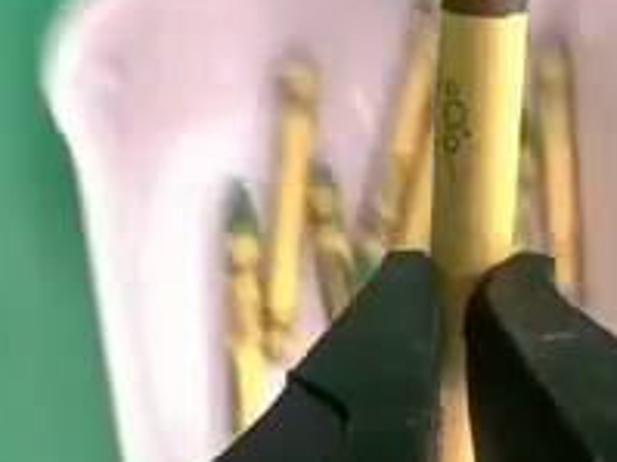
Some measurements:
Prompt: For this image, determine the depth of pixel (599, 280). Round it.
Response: That's 11 in.

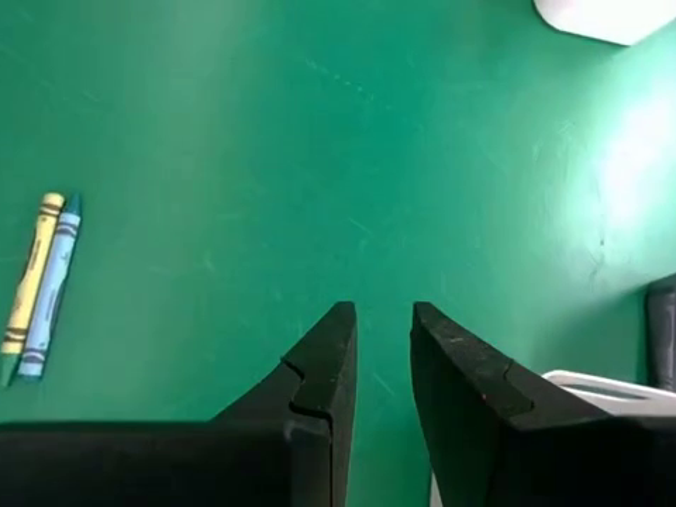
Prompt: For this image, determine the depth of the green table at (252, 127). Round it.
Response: That's 11 in.

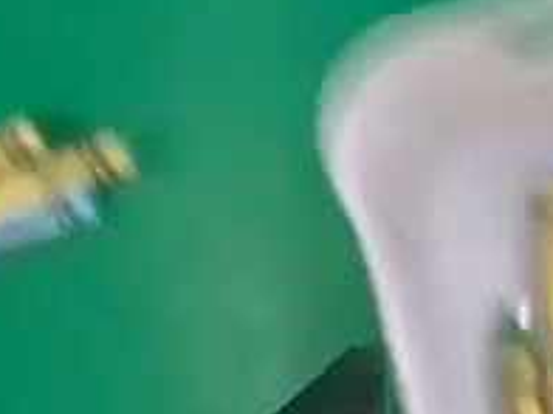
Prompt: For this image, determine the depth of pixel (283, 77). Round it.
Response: That's 11 in.

